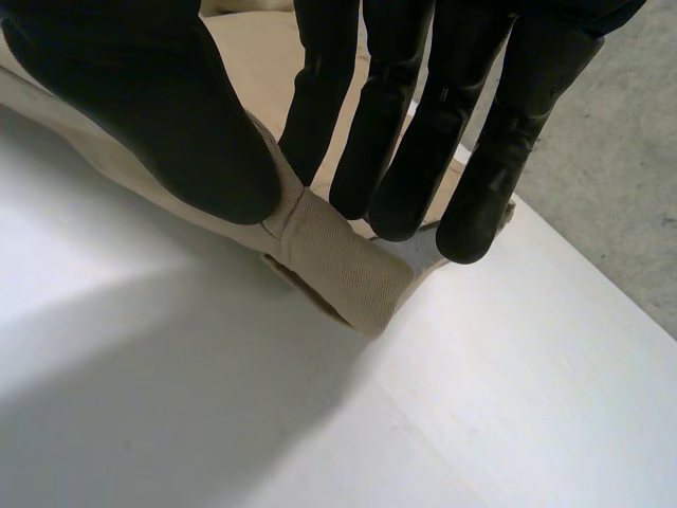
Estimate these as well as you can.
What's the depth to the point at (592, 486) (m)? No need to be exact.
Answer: ~0.23 m
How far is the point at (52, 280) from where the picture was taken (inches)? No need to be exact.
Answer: ~6 in
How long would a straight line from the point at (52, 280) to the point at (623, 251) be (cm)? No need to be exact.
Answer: ~68 cm
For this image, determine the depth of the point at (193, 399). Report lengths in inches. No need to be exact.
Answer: ~6 in
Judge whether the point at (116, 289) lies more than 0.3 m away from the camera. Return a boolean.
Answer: false
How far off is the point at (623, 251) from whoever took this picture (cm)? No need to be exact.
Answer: ~59 cm
